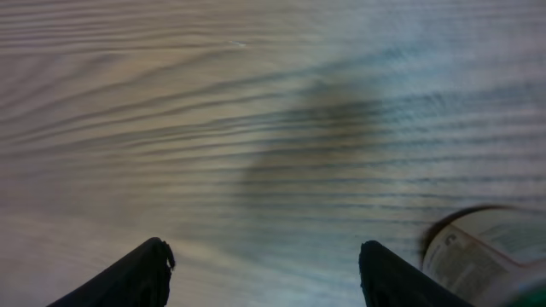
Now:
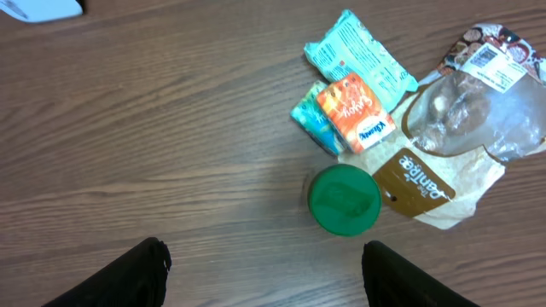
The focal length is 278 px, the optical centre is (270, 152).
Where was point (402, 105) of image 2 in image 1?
out of view
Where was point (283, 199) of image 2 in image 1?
out of view
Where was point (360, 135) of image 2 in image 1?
out of view
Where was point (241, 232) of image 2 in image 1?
out of view
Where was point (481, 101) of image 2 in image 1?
out of view
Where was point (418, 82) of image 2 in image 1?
out of view
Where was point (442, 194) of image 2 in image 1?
out of view
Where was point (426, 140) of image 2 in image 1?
out of view
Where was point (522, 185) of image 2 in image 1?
out of view
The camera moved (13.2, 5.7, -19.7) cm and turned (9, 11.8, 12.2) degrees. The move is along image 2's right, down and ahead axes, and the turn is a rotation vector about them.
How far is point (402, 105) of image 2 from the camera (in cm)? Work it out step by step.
Match in image 1: out of view, so can't triangulate
Depth by eye ≈ 32.6 cm
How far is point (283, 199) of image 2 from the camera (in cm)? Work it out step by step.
Match in image 1: out of view, so can't triangulate
Depth by eye ≈ 34.0 cm
